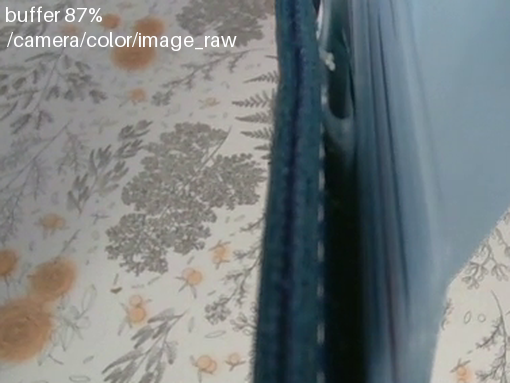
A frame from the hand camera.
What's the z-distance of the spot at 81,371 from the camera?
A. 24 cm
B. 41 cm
B
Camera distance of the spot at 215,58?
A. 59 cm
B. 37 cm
A
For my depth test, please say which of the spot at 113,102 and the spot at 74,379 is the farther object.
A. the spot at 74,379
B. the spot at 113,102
B
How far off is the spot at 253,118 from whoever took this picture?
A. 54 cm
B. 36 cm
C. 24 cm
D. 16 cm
A
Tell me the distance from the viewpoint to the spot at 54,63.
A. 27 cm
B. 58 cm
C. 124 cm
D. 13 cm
B
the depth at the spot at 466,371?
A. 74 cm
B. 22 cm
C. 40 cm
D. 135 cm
C
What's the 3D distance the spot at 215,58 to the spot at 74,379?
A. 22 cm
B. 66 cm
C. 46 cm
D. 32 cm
D
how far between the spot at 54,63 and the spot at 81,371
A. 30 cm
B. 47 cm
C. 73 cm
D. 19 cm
A
